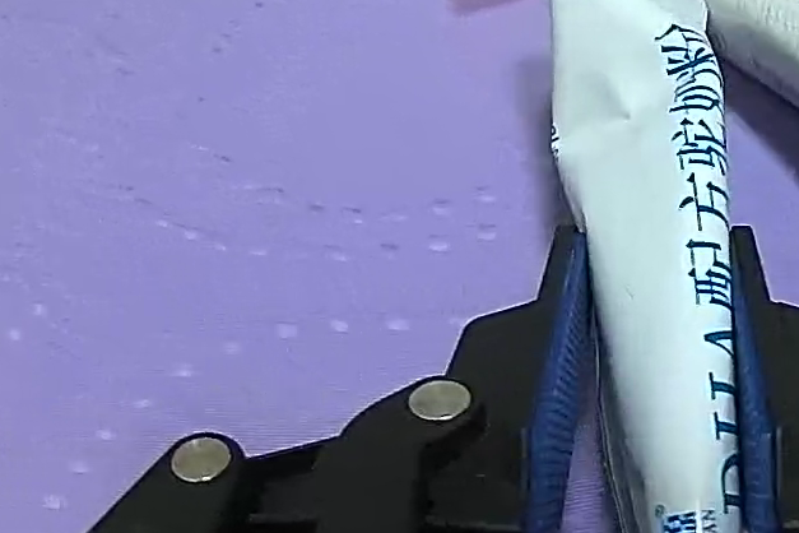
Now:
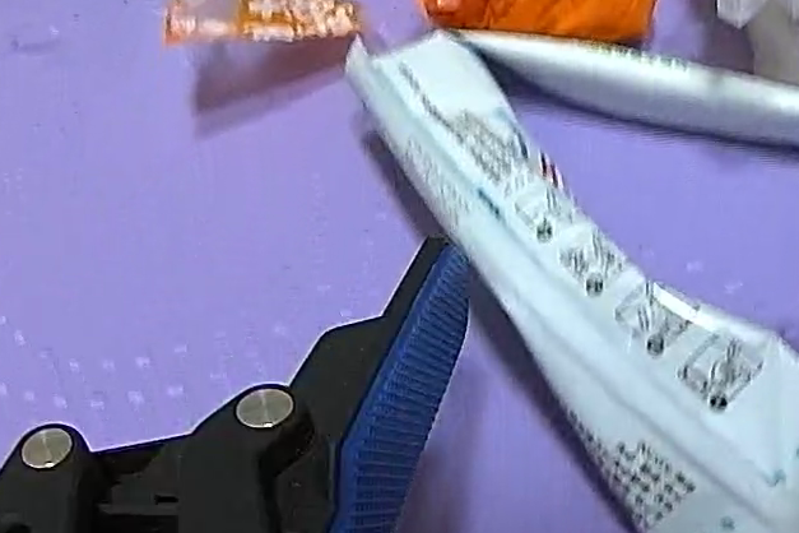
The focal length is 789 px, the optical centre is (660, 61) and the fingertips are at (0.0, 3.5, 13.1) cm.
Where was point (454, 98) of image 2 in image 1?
out of view
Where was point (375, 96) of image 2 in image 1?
out of view
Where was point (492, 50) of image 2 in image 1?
out of view
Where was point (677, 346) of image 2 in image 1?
out of view
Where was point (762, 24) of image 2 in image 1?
out of view
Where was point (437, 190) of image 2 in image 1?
[780, 29]
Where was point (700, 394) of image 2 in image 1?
out of view
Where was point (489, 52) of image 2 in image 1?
out of view
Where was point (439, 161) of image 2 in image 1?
[776, 8]
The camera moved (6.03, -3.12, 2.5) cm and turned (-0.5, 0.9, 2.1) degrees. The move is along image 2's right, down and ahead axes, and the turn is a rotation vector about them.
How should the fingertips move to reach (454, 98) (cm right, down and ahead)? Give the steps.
Same point in image 1: out of view, so can't triangulate
Estimated depth ≈ 15.5 cm
Right of the camera ≈ -4.2 cm
Down from the camera ≈ 0.8 cm
Offset = (right, down, depth) − fingertips = (-4.2, 0.8, 15.5) − (0.0, 3.5, 13.1) = (-4.2, -2.7, 2.4) cm
Would closing now pinch that exact spot? no
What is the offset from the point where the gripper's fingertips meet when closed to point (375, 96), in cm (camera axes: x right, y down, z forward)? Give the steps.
Same point in image 1: out of view, so can't triangulate
Estimated depth ≈ 15.8 cm
Right of the camera ≈ -6.0 cm
Down from the camera ≈ 0.7 cm
Offset = (right, down, depth) − fingertips = (-6.0, 0.7, 15.8) − (0.0, 3.5, 13.1) = (-6.0, -2.8, 2.7) cm
Would closing now pinch that exact spot? no
